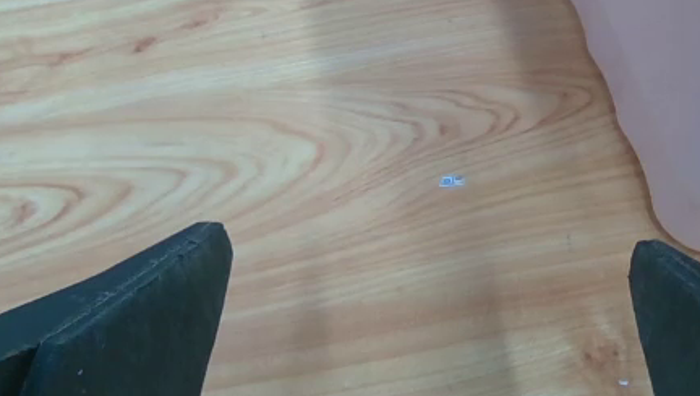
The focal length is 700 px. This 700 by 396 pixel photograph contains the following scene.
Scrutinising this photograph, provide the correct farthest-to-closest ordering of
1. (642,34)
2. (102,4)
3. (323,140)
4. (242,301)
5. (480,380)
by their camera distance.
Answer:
(102,4)
(323,140)
(242,301)
(480,380)
(642,34)

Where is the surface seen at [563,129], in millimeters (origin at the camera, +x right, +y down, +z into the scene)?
(76, -24, 241)

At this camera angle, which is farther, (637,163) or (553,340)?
(637,163)

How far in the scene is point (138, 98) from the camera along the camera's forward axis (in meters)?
0.27

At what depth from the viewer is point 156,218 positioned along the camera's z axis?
0.811ft

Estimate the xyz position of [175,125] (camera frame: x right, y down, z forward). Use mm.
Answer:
(-63, -27, 264)

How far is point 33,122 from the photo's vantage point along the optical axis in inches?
10.75

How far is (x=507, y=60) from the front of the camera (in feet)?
0.85

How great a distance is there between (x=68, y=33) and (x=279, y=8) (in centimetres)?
8.5

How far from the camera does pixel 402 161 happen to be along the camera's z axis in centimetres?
24.4

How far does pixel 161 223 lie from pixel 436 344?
0.335 feet

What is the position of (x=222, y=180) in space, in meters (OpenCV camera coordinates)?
(-0.043, -0.006, 0.250)

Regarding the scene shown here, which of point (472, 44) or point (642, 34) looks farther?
point (472, 44)

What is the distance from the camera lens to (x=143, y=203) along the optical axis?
25.1 centimetres

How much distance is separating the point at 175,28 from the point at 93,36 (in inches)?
1.31

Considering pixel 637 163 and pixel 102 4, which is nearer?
pixel 637 163

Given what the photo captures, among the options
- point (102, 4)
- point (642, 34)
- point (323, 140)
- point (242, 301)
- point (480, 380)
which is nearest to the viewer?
point (642, 34)

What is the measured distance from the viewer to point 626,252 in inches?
8.56

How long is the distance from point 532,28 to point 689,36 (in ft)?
0.36

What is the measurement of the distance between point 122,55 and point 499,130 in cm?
15.0

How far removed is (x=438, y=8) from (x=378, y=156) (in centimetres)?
7.1

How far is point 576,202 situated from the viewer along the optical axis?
0.23 m

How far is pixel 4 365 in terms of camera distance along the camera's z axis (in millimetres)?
82
